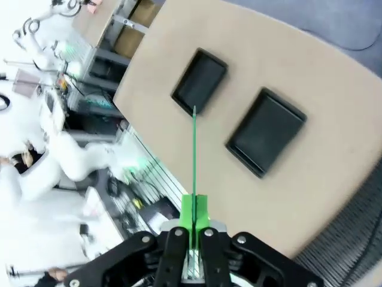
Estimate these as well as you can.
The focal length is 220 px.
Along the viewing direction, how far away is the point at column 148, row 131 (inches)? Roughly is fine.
32 in
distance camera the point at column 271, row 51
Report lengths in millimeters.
523 mm
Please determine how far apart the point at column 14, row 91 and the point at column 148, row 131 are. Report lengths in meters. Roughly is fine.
2.74 m
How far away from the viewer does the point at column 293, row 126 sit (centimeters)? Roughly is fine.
48 cm
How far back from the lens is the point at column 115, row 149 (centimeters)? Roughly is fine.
96 cm
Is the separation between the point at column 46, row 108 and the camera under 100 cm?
no
